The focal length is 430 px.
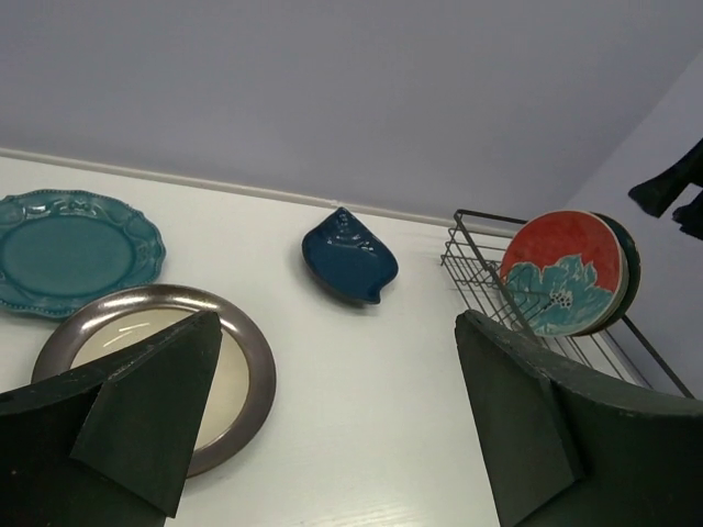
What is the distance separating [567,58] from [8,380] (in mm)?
900

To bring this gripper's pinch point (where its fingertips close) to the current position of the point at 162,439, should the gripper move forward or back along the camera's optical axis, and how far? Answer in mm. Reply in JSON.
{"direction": "back", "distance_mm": 43}

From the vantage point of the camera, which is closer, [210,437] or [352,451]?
[210,437]

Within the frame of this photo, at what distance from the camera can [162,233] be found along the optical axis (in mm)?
592

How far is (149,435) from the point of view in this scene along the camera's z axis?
100 millimetres

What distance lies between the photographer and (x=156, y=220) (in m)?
0.608

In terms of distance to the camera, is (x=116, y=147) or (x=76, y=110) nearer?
(x=76, y=110)

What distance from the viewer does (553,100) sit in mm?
793

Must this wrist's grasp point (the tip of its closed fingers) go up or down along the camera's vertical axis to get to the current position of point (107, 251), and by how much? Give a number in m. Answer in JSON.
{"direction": "up", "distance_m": 0.038}

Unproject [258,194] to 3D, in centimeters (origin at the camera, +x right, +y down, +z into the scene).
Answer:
(-16.8, -13.2, 75.4)

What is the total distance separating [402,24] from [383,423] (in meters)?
0.559

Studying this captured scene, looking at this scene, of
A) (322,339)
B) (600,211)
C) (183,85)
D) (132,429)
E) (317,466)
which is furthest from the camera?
(600,211)

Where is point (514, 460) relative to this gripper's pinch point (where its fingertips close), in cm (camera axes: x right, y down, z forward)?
(4.3, 2.8, -5.0)

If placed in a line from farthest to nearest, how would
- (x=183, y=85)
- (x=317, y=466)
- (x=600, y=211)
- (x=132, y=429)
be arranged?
1. (x=600, y=211)
2. (x=183, y=85)
3. (x=317, y=466)
4. (x=132, y=429)

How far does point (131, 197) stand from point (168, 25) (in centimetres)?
23.8

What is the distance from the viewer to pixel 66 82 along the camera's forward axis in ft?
1.879

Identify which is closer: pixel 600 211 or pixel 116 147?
pixel 116 147

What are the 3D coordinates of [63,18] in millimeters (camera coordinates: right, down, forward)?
(-357, -309, 522)

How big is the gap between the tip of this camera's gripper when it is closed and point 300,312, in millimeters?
443

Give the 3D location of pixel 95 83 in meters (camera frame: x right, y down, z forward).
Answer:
(-0.356, -0.255, 0.582)

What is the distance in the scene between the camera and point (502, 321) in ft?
2.403

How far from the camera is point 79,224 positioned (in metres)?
0.540

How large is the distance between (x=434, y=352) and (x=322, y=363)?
181 mm

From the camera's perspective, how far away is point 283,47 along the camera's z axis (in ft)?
2.006

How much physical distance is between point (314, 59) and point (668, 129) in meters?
0.700

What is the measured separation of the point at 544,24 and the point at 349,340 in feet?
1.931

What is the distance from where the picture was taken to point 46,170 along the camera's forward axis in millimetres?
598
